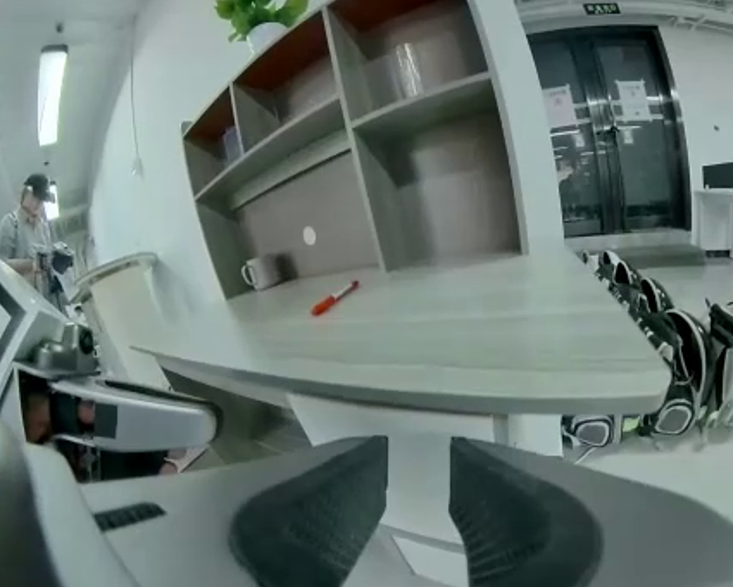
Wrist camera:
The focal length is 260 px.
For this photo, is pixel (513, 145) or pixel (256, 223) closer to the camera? Pixel (513, 145)
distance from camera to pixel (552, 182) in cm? About 38.4 cm
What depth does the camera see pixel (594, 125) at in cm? About 181.4 cm
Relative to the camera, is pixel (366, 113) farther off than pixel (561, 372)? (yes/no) Yes
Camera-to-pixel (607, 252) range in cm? About 114.2 cm
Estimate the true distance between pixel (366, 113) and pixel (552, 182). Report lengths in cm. About 38.0 cm
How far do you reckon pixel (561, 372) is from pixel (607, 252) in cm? About 172.2 cm
